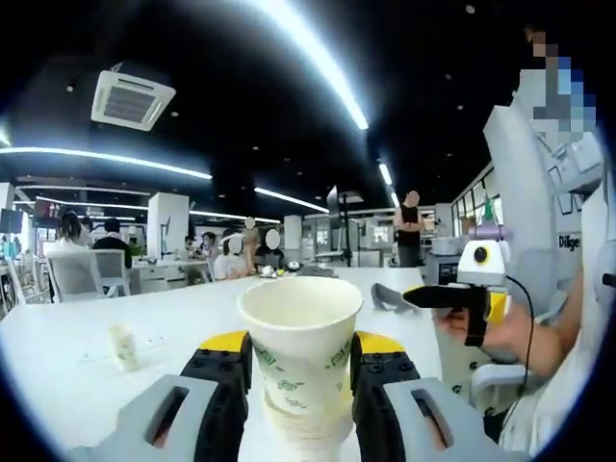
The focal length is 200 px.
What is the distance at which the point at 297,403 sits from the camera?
0.093m

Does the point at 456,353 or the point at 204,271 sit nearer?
the point at 456,353

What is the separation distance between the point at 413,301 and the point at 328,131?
315.1 cm

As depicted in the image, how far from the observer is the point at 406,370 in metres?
0.064

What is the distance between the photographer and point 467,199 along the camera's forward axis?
450.3cm

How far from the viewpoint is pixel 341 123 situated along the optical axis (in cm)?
261.0

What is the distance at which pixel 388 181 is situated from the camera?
15.087 feet

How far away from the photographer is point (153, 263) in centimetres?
215.7

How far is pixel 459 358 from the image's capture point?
261 millimetres

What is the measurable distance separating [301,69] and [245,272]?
84.63 inches

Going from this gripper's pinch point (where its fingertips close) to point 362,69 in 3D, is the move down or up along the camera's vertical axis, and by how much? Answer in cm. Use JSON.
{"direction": "up", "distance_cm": 186.1}

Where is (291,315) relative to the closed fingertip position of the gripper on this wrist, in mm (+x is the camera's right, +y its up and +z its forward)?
(-8, -1, 11)

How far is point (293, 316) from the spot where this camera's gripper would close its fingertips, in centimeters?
1.3

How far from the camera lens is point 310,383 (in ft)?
0.290

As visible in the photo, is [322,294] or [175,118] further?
[175,118]

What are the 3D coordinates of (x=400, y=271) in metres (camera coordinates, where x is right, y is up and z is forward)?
(0.721, -0.235, 1.417)

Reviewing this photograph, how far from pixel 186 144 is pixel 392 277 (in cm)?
350.2

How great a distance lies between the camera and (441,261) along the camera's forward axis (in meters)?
2.288

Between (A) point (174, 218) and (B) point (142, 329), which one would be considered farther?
(A) point (174, 218)

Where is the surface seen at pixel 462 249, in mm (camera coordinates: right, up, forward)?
(2193, -124, 2235)

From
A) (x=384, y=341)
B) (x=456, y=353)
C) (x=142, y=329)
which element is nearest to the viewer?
(x=384, y=341)

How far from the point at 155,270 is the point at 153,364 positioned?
2442 millimetres

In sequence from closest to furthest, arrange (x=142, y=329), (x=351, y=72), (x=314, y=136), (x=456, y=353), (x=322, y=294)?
(x=322, y=294) → (x=456, y=353) → (x=142, y=329) → (x=351, y=72) → (x=314, y=136)

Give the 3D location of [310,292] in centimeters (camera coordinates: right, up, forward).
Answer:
(0.3, -3.5, 13.7)

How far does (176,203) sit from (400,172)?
227.60 inches

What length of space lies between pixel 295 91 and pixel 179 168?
8.980ft

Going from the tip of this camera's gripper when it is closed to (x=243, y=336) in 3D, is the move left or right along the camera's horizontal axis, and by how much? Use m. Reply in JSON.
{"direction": "left", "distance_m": 0.031}
